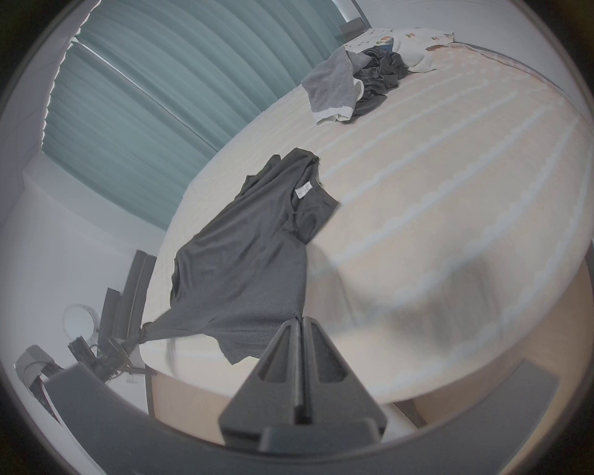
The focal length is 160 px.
what's the real distance the spot at column 346, row 254 to the spot at column 337, row 121
[cm]
35.0 cm

what's the real distance the spot at column 288, row 207 to the spot at column 190, row 324
[cm]
34.0 cm

what's the real distance the spot at column 226, row 293 to the spot at column 344, row 231
[cm]
23.9 cm

